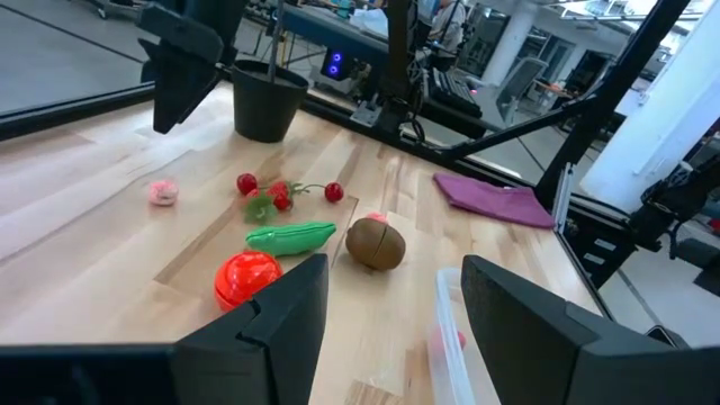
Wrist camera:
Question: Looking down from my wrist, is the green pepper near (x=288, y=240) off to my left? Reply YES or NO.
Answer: YES

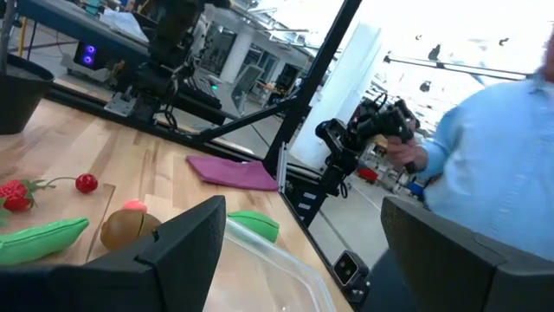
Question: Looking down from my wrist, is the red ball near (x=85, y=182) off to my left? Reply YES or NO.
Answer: YES

